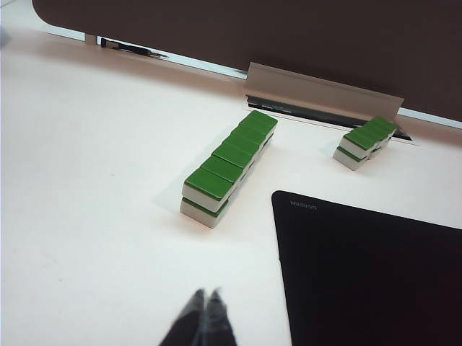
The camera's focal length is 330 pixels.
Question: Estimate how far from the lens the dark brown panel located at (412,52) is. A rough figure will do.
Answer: ~0.71 metres

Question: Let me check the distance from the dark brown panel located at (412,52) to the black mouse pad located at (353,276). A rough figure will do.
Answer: ~0.58 metres

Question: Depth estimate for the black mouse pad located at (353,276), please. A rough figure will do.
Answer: ~0.35 metres

